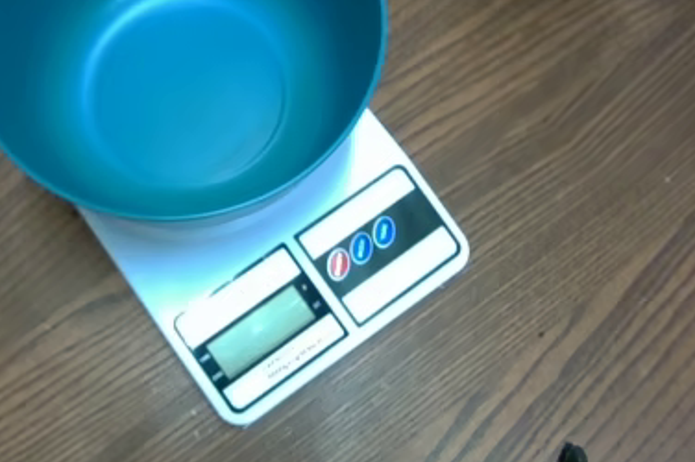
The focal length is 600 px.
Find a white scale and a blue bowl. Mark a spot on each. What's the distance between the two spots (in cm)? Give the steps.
White scale: at (268, 287), depth ≈ 29.5 cm
Blue bowl: at (174, 63), depth ≈ 29.8 cm
Gap across the image ≈ 12.0 cm
Depth gap = 29.8 - 29.5 = 0.3 cm
Total distance = sqrt(gap across the image^2 + depth gap^2) = sqrt(12.0^2 + 0.3^2) = 12.0 cm
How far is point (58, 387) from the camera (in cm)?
30.3
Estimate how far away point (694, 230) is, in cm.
32.3
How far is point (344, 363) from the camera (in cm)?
30.6
